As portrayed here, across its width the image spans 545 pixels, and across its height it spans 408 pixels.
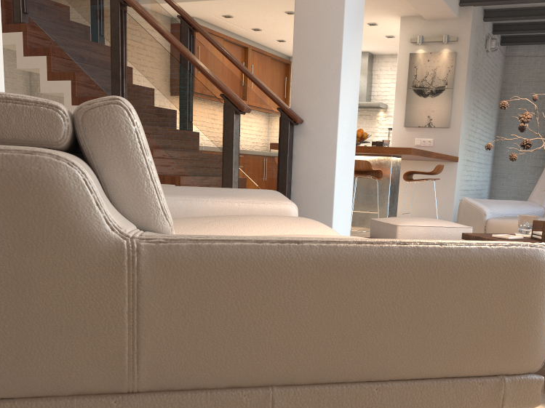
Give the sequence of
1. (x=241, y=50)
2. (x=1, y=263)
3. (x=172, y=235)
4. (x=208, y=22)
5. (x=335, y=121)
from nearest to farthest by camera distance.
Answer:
1. (x=1, y=263)
2. (x=172, y=235)
3. (x=335, y=121)
4. (x=208, y=22)
5. (x=241, y=50)

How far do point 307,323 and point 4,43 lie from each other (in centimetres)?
533

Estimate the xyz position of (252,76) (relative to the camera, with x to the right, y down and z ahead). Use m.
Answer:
(-0.16, -1.06, 5.61)

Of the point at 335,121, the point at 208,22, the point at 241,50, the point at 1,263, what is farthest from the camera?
the point at 241,50

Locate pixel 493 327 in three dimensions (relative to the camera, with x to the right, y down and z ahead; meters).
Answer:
(0.40, 0.22, 1.12)

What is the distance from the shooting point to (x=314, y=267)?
3.40 ft

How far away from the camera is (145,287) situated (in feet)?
3.20

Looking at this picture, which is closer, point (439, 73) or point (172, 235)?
point (172, 235)

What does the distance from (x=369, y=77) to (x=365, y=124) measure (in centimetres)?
86

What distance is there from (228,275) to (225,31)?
1045 centimetres

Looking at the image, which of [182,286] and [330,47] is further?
[330,47]

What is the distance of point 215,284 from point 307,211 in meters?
4.53

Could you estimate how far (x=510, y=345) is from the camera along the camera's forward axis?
3.70 ft

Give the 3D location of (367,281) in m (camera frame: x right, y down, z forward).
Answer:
(0.16, 0.13, 1.06)

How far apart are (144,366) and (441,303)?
52 centimetres

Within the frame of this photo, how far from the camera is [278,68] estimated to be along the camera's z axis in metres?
12.9

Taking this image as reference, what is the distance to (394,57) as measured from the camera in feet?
40.0

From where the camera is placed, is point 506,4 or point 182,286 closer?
point 182,286

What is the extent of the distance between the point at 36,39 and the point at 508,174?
352 inches

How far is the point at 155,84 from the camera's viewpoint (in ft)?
16.5

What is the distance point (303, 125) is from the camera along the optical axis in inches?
217

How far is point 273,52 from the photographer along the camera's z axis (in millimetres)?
12533

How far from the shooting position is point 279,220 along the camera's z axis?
2.48m
